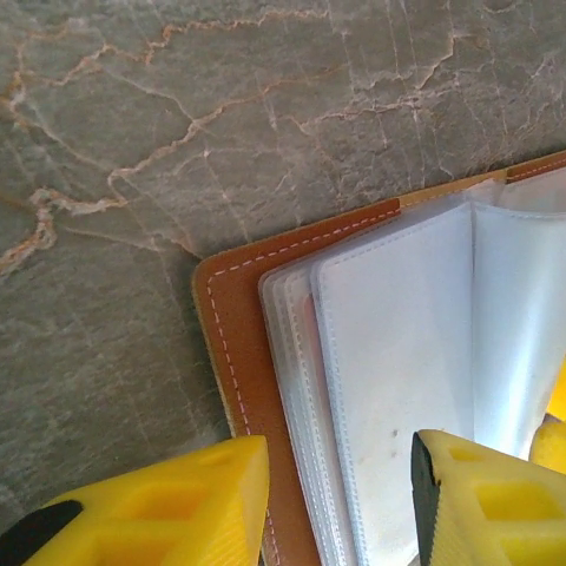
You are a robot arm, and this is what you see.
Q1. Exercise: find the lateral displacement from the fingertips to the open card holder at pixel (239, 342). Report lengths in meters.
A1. 0.020 m to the left

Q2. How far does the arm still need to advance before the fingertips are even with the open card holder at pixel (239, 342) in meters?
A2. 0.009 m

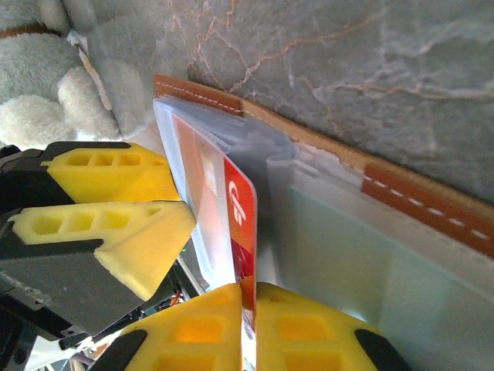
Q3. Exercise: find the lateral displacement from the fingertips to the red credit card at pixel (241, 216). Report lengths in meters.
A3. 0.003 m to the left

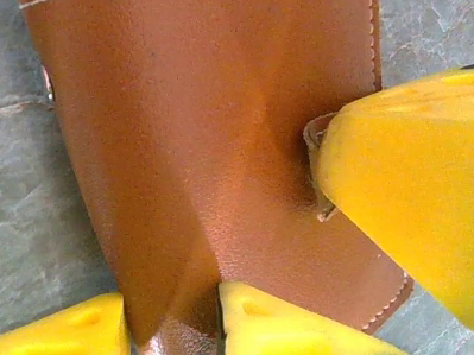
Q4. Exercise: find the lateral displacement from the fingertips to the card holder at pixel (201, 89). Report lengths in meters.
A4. 0.004 m to the right

